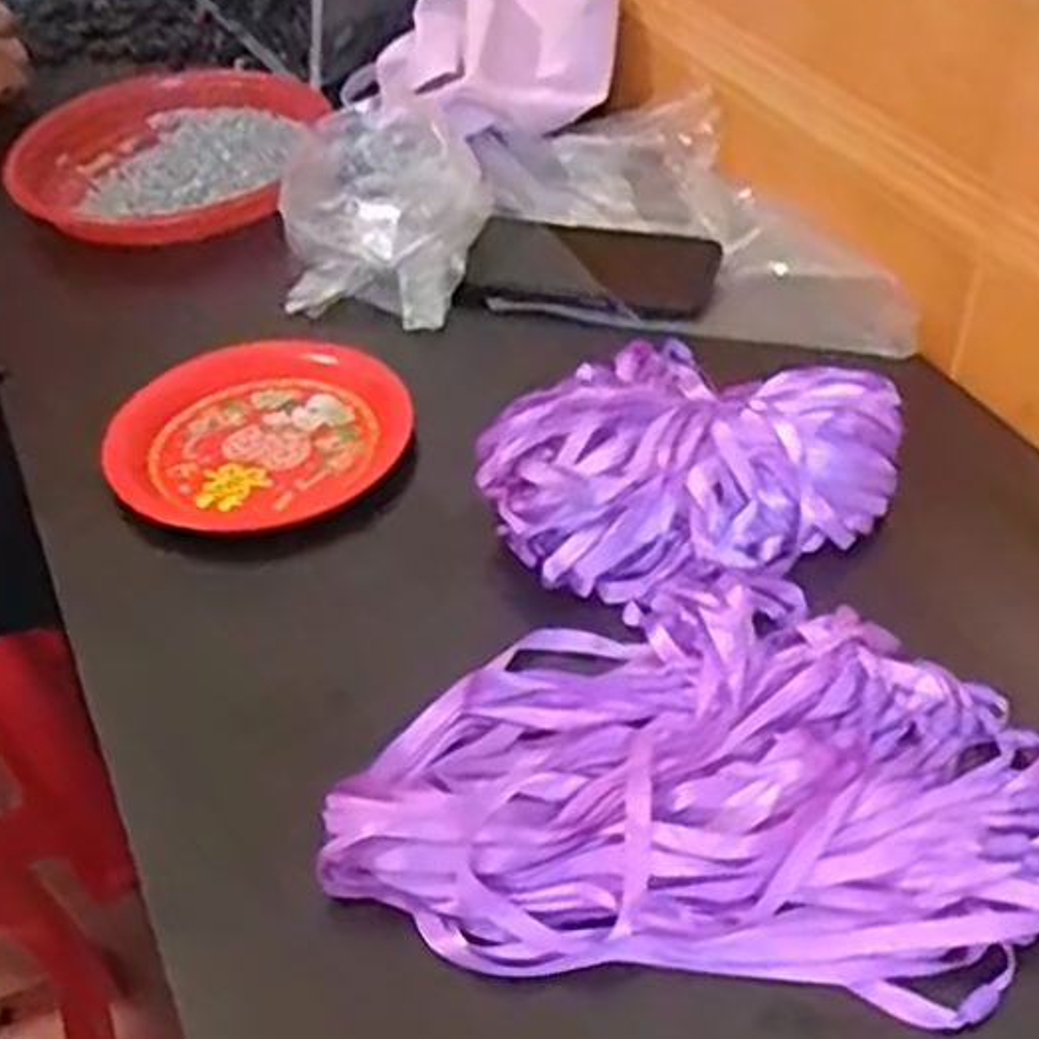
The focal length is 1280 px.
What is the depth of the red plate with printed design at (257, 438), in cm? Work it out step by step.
Edges: (99, 464), (414, 412)
True size ~ 18.0 cm
Size in the image = sqrt((414 - 99)**2 + (464 - 412)**2) = 319 px
Depth = focal length * true size / size in the image = 1280 * 18.0 / 319 = 72.2 cm
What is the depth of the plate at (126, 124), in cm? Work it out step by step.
Edges: (13, 143), (328, 114)
True size ~ 23.6 cm
Size in the image = sqrt((328 - 13)**2 + (143 - 114)**2) = 316 px
Depth = focal length * true size / size in the image = 1280 * 23.6 / 316 = 95.6 cm
